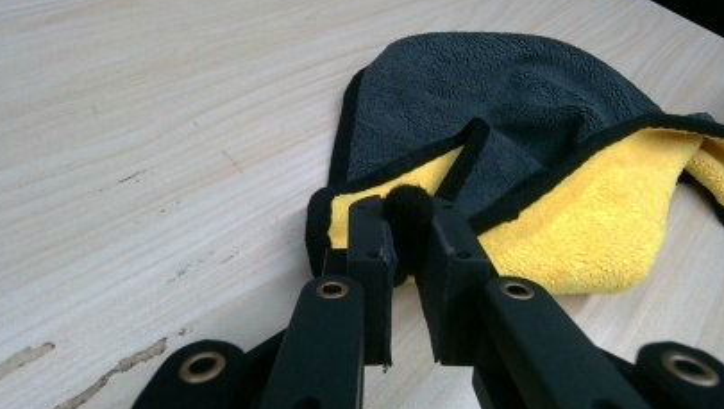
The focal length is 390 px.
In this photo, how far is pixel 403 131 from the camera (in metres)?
0.228

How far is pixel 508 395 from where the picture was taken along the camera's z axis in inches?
2.55

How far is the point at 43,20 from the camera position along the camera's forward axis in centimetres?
24.5

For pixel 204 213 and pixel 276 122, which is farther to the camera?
pixel 276 122

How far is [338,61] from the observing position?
27.2 centimetres

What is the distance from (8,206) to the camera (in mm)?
168

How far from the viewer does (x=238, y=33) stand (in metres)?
0.273

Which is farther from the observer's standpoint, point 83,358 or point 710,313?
point 710,313

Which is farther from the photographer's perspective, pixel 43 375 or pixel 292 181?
pixel 292 181

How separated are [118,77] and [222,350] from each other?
0.227 metres

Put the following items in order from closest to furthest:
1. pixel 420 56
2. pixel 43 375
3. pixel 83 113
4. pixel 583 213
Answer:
pixel 43 375 → pixel 583 213 → pixel 83 113 → pixel 420 56

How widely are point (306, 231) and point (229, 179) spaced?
0.056 meters

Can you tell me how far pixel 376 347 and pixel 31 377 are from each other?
131mm

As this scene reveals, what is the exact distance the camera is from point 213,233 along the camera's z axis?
0.178 metres

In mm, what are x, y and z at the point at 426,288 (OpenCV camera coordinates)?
(15, 20, 92)

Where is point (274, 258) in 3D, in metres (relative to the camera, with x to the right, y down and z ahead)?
(-0.039, 0.024, 0.176)

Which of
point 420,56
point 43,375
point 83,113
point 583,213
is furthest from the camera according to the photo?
point 420,56

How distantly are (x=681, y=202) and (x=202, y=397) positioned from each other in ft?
0.990

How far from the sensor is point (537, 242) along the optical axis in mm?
169

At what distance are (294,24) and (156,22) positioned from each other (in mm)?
94

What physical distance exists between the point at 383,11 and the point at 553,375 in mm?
330

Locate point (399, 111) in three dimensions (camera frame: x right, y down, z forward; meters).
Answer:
(0.023, -0.057, 0.236)

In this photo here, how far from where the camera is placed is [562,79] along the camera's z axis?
0.253 meters
